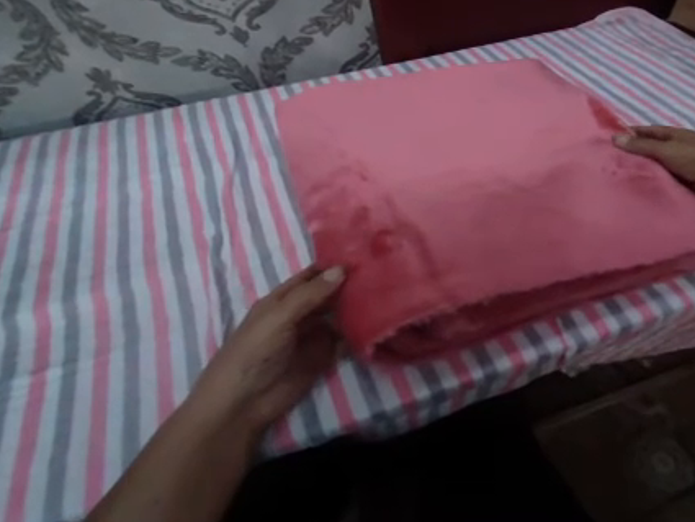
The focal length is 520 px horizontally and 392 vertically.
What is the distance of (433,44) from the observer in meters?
0.68

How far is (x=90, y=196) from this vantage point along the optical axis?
592mm

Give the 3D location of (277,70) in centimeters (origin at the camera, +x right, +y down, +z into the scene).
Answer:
(-10.1, -33.9, 69.8)

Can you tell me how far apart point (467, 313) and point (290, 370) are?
116 mm

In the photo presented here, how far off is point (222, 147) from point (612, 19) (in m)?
0.65

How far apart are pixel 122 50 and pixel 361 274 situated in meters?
0.52

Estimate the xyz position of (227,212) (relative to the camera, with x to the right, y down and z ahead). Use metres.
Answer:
(-0.112, -0.063, 0.535)

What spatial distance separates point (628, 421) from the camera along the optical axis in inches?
39.59

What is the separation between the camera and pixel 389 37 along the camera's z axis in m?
0.67

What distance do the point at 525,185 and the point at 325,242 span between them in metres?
0.17

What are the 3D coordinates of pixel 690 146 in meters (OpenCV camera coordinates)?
(0.285, -0.119, 0.382)

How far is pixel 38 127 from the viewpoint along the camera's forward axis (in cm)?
72.9

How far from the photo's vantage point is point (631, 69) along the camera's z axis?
595 mm

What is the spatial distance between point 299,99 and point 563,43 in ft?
1.42

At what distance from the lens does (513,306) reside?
34.5cm

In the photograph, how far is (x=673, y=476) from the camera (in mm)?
966

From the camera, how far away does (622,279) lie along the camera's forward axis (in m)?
0.36
